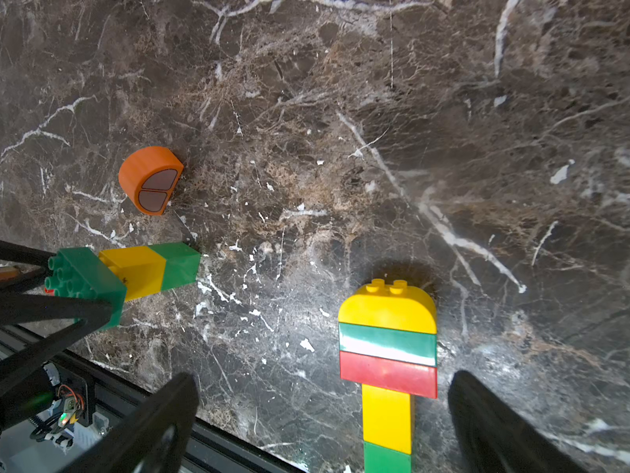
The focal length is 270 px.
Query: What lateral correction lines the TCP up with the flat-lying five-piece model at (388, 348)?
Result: Looks like 4 cm to the right.
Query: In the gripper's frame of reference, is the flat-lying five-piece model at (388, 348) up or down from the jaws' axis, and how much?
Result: Shift 5 cm down.
